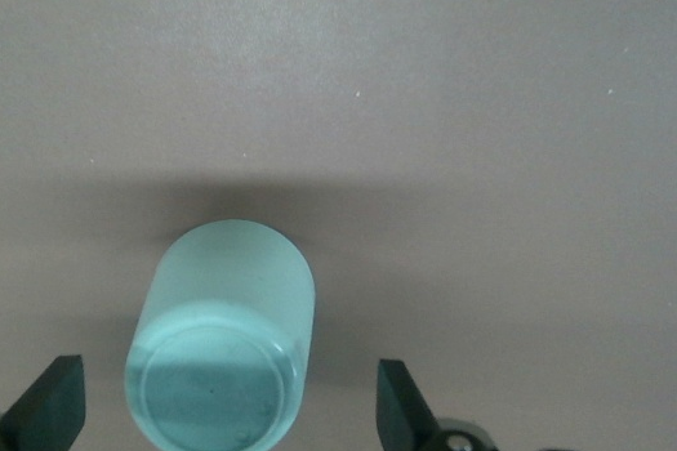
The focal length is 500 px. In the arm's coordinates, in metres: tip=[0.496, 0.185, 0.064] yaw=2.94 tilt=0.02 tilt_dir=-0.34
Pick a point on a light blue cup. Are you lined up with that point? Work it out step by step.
Light blue cup: pixel (218, 356)
Spot straight below the gripper: (236, 371)
Error right in the image: about -0.004 m
Error up in the image: about 0.011 m
Image right, in the arm's axes = (cos(yaw), sin(yaw)) = (cos(2.94), sin(2.94)) = (-0.980, 0.200)
Image up, in the arm's axes = (-sin(yaw), cos(yaw)) = (-0.200, -0.980)
Move = error right * image right + error up * image up = -0.004 * (-0.980, 0.200) + 0.011 * (-0.200, -0.980) = (0.002, -0.012) m
New position = tip + move = (0.496, 0.185) + (0.002, -0.012) = (0.498, 0.173) m
Length of the move = sqrt(0.002^2 + (-0.012)^2) = 0.012 m
Lined up (within 0.02 m)? 0.012 < 0.02, so yes
